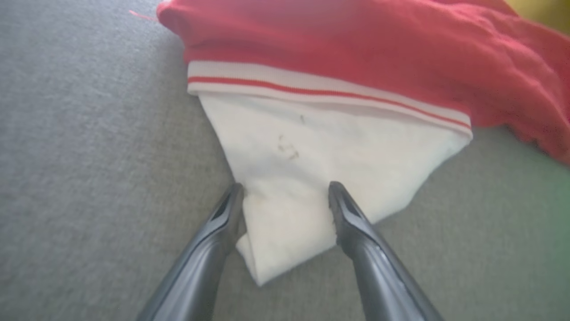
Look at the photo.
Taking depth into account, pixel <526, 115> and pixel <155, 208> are 9.5in apart.
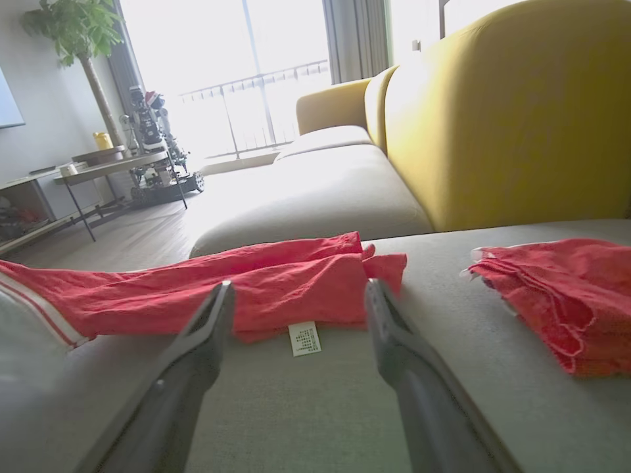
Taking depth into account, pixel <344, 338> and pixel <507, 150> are 18.7in apart.
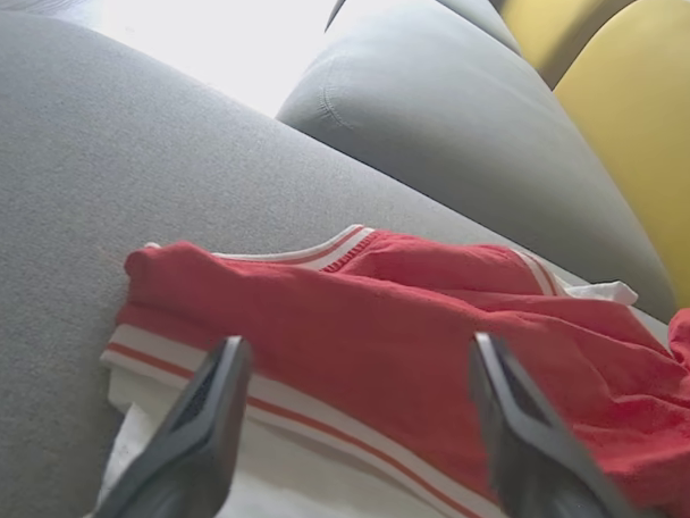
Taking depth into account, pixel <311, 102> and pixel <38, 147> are 16.8in apart.
